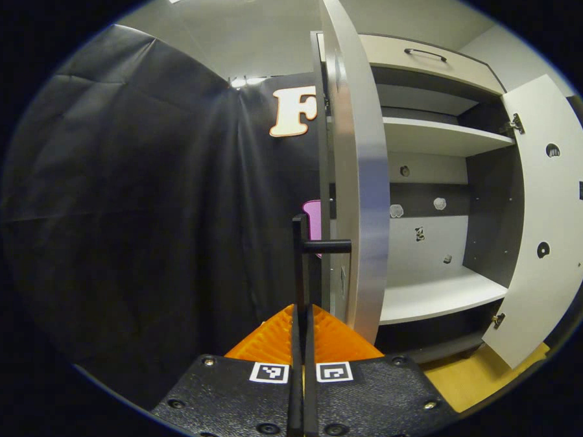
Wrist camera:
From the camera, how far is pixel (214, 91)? roughly 66.1 centimetres
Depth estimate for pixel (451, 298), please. roughly 36.5 centimetres
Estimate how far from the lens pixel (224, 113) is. roughly 74.8 centimetres
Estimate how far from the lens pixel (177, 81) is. roughly 45.5 centimetres
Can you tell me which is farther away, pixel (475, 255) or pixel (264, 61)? pixel (264, 61)
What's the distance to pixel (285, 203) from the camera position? roughly 83.2 centimetres
